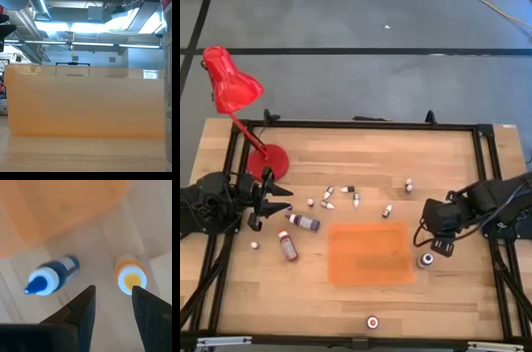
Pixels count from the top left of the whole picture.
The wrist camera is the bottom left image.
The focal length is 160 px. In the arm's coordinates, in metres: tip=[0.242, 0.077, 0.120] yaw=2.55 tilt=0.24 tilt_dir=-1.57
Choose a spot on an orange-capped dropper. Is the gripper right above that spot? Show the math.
Orange-capped dropper: pixel (130, 273)
Going straight down, the gripper lands at: (118, 278)
Error right in the image ≈ 0.011 m
Error up in the image ≈ 0.005 m
Image right, in the arm's axes = (cos(yaw), sin(yaw)) = (cos(2.55), sin(2.55)) = (-0.830, 0.558)
Image up, in the arm's axes = (-sin(yaw), cos(yaw)) = (-0.558, -0.830)
Move = error right · image right + error up · image up = 0.011 · (-0.830, 0.558) + 0.005 · (-0.558, -0.830) = (-0.012, 0.002) m
Target = tip + move = (0.242, 0.077) + (-0.012, 0.002) = (0.230, 0.079) m
Distance to move = √((-0.012)² + 0.002²) = 0.012 m
Lined up (within 0.02 m)? 0.012 < 0.02, so yes
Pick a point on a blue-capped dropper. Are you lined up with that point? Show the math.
Blue-capped dropper: pixel (49, 277)
Going straight down, the gripper lands at: (118, 278)
Error right in the image ≈ -0.068 m
Error up in the image ≈ 0.000 m
Image right, in the arm's axes = (cos(yaw), sin(yaw)) = (cos(2.55), sin(2.55)) = (-0.830, 0.558)
Image up, in the arm's axes = (-sin(yaw), cos(yaw)) = (-0.558, -0.830)
Move = error right · image right + error up · image up = -0.068 · (-0.830, 0.558) + 0.000 · (-0.558, -0.830) = (0.056, -0.038) m
Target = tip + move = (0.242, 0.077) + (0.056, -0.038) = (0.298, 0.039) m
Distance to move = √(0.056² + (-0.038)²) = 0.068 m
Lined up (within 0.02 m)? 0.068 ≥ 0.02, so no
